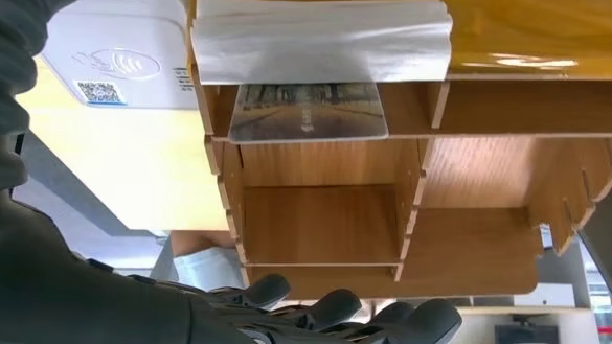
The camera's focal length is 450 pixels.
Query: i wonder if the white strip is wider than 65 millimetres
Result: no
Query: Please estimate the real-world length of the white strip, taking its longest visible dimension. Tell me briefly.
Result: Maybe 93 millimetres.
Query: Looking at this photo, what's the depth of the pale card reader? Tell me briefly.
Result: About 217 millimetres.
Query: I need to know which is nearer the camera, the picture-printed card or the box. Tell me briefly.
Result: Should be the picture-printed card.
